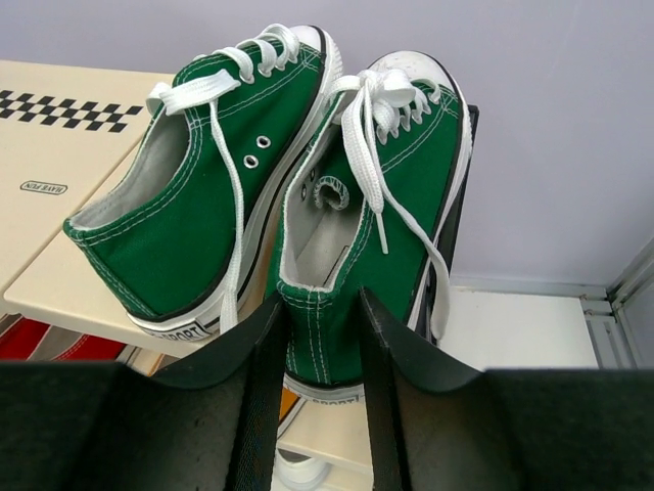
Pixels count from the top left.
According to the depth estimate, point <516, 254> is 65.4 centimetres from the camera.
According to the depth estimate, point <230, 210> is 18.7 centimetres from the camera.
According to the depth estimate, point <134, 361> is 40.7 centimetres from the camera.
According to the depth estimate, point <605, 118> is 45.2 centimetres from the camera.
